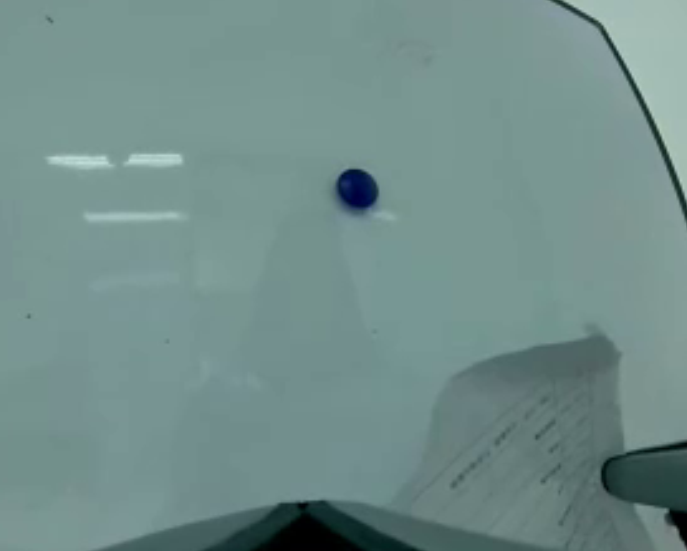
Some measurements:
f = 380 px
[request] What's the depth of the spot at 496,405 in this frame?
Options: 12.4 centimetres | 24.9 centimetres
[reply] 24.9 centimetres
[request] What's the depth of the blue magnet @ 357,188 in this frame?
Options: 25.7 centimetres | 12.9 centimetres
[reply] 25.7 centimetres
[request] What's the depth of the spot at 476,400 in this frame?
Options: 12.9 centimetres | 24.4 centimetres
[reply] 24.4 centimetres
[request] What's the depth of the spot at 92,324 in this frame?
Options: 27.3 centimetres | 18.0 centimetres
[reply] 18.0 centimetres
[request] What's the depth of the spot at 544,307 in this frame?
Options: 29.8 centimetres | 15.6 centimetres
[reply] 29.8 centimetres
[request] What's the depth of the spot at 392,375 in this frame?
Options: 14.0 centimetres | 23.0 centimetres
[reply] 23.0 centimetres
